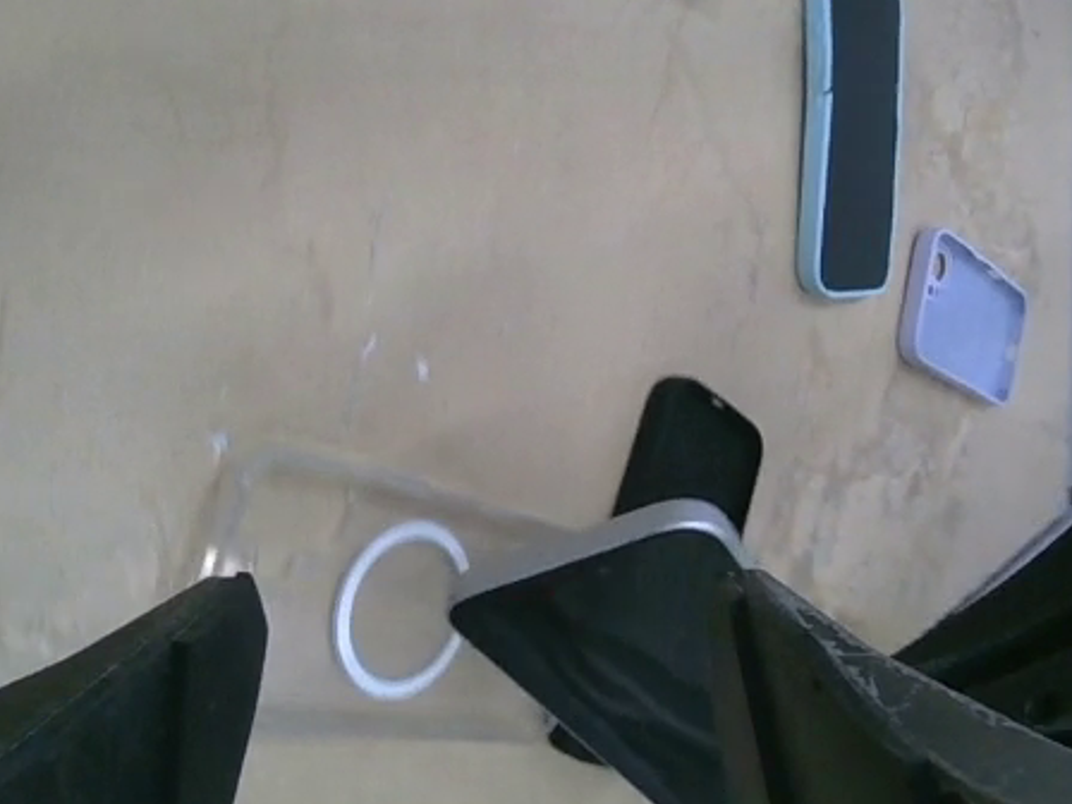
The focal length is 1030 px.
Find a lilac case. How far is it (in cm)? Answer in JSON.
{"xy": [967, 302], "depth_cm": 60.6}
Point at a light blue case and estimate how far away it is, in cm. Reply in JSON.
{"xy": [819, 44], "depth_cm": 45.1}
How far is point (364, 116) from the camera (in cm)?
29.3
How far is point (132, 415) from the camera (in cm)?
25.2
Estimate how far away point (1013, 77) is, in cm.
64.0
